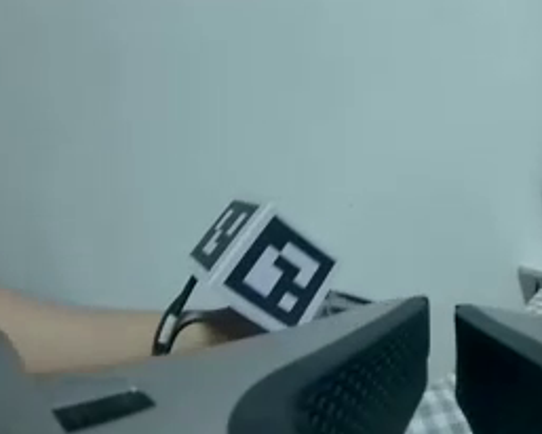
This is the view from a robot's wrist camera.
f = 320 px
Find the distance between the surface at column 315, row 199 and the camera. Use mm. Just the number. 585
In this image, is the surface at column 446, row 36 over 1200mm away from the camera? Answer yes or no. No
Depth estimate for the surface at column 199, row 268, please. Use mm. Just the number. 221
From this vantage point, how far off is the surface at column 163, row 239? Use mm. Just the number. 576
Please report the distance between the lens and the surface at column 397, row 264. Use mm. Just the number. 606
